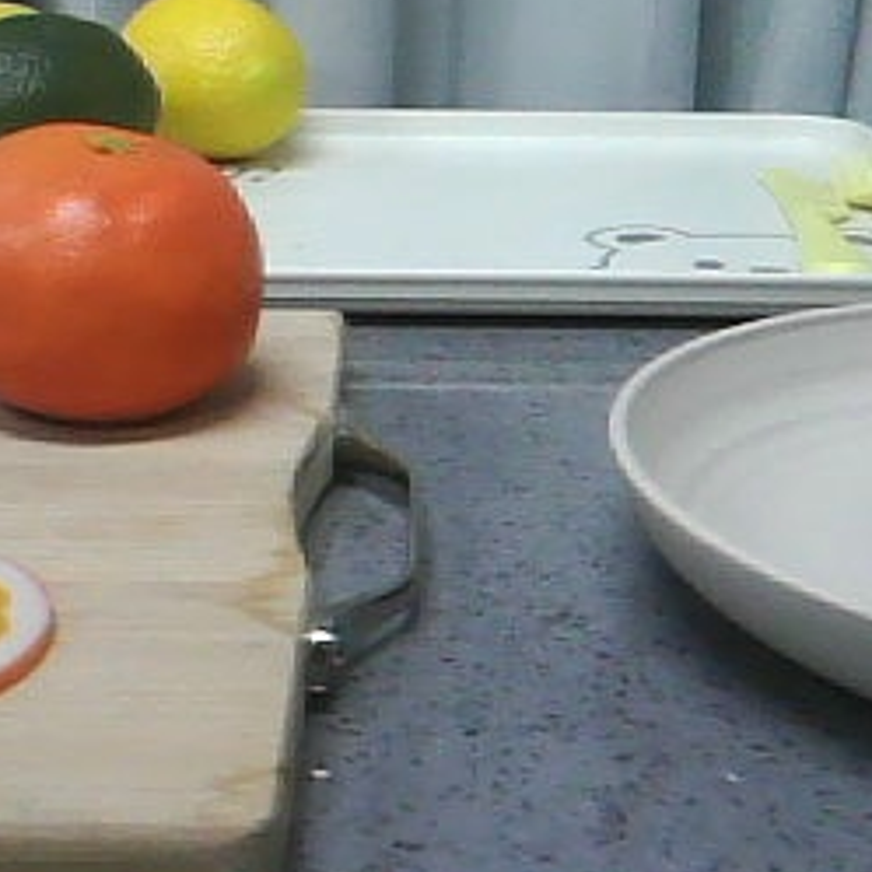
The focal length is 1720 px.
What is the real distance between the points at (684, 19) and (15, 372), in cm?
53.3
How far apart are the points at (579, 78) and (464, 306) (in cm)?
31.2
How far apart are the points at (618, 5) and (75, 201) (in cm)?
46.8
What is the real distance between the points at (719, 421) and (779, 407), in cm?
2.0
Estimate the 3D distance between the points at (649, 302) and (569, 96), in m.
0.312
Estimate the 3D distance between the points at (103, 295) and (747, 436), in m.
0.140
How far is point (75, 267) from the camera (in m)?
0.328
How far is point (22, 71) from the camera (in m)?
0.569
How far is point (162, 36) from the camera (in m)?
0.647
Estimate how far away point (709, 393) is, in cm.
37.1
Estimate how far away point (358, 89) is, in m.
0.753
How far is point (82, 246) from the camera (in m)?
0.328
